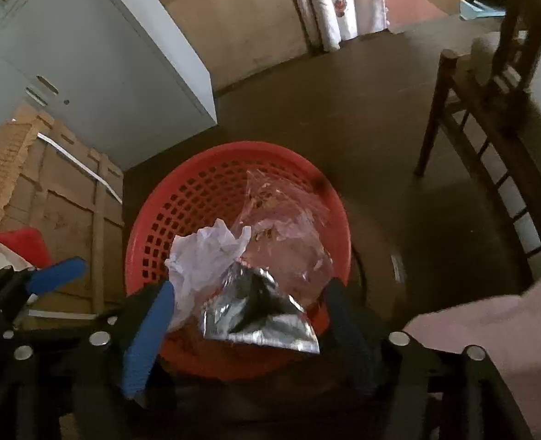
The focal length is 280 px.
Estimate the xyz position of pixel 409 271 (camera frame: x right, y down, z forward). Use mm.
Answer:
(360, 134, 662)

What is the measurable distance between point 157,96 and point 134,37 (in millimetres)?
248

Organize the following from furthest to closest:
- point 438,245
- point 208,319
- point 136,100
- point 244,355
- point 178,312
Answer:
point 136,100, point 438,245, point 178,312, point 244,355, point 208,319

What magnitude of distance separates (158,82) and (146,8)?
0.272 meters

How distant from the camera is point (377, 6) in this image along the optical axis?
103.9cm

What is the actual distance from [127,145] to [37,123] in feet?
1.342

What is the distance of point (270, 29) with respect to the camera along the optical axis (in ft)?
3.538

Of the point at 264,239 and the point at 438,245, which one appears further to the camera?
the point at 438,245

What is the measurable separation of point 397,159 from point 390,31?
2.795ft

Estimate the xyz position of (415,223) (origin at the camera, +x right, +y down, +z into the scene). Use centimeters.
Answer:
(39.9, 1.1, 70.5)

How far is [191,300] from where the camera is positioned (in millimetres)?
233

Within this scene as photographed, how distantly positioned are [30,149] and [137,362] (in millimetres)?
896

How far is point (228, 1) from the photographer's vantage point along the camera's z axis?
0.905 meters

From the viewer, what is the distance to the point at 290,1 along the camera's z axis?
37.87 inches

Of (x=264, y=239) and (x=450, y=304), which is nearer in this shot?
(x=264, y=239)

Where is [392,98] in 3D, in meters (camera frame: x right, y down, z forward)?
(0.463, -0.447, 0.916)

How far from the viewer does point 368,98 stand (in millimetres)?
946

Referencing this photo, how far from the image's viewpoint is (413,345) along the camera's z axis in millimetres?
72

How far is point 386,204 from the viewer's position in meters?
0.756

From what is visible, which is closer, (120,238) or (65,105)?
(65,105)

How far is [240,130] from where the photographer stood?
41.09 inches

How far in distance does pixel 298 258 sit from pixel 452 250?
62.9cm

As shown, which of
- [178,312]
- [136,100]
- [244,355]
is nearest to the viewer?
[244,355]
